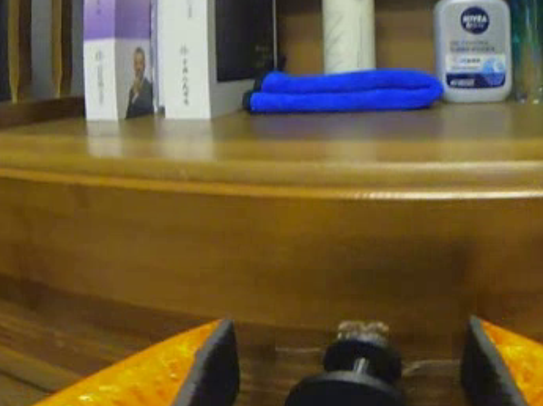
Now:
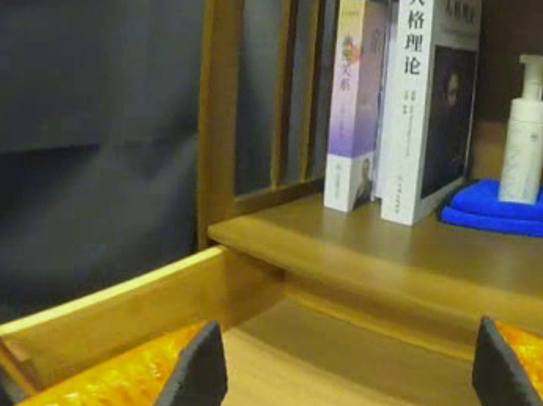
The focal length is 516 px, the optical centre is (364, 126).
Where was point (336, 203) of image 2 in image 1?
[102, 112]
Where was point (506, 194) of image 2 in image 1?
[334, 69]
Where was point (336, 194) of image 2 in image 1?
[100, 97]
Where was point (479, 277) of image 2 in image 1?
[330, 140]
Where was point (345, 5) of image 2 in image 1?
out of view
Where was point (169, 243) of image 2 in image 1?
out of view
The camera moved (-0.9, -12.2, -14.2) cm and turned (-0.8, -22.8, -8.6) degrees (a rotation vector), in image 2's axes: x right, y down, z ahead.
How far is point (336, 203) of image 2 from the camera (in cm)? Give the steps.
In image 1: (102, 112)
Lens distortion: too large to triangulate
Depth by eye ≈ 51.4 cm
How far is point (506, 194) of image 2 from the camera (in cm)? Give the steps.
In image 1: (334, 69)
Lens distortion: too large to triangulate
Depth by eye ≈ 52.5 cm
